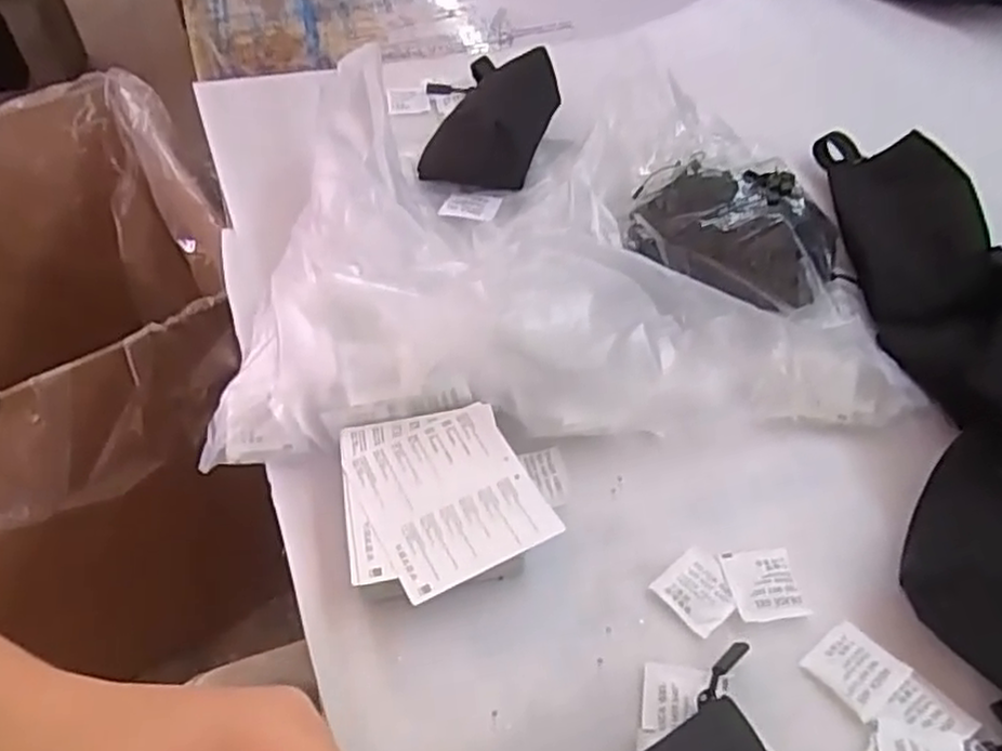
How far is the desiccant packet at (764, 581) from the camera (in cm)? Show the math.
Endpoints: (719, 556), (810, 614)
Real size ≈ 5.8 cm
Size in the image = √((810 - 719)² + (614 - 556)²) = 108 px
Focal length ≈ 780 px
Distance = focal length × real size / size in the image = 780 × 5.8 / 108 = 41.9 cm
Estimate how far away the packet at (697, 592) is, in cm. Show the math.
Endpoints: (671, 563), (727, 618)
Real size ≈ 4.2 cm
Size in the image = √((727 - 671)² + (618 - 563)²) = 78 px
Distance = focal length × real size / size in the image = 780 × 4.2 / 78 = 42.0 cm
